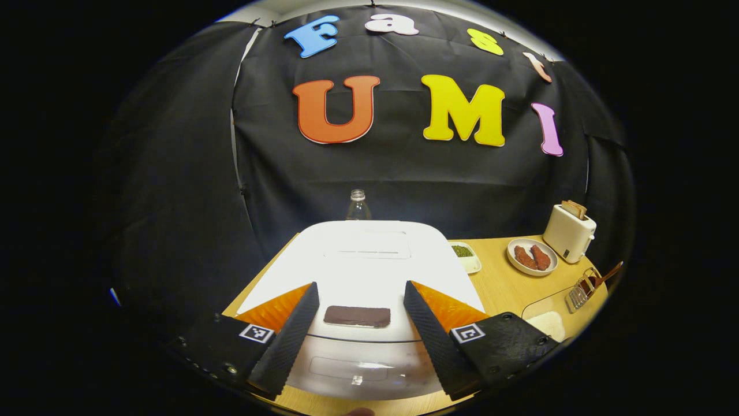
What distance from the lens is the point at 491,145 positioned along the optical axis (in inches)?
20.33

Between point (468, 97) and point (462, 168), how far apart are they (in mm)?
300

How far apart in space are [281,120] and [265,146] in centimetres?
12.1

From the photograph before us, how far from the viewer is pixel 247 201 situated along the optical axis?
0.630 m

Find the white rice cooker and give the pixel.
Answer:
[369, 260]

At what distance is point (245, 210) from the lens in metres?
0.626

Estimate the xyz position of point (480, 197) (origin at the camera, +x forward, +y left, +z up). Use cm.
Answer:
(59.5, -41.4, 6.4)

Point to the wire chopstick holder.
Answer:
[579,292]

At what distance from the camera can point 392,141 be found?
0.548 metres

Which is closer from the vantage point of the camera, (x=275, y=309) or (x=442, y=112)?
(x=275, y=309)

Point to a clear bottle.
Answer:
[358,203]

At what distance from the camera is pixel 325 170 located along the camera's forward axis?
0.591 meters

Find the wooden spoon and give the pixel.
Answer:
[603,276]

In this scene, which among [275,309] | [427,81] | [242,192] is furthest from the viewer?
[242,192]

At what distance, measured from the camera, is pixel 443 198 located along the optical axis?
606 millimetres

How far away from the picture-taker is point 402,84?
46.4cm

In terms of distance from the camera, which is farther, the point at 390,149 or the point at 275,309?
the point at 390,149

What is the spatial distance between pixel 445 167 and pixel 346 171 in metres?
0.334

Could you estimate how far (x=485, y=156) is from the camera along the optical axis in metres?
0.537

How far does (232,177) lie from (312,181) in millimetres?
327

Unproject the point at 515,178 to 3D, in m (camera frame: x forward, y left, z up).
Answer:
(0.552, -0.585, 0.155)
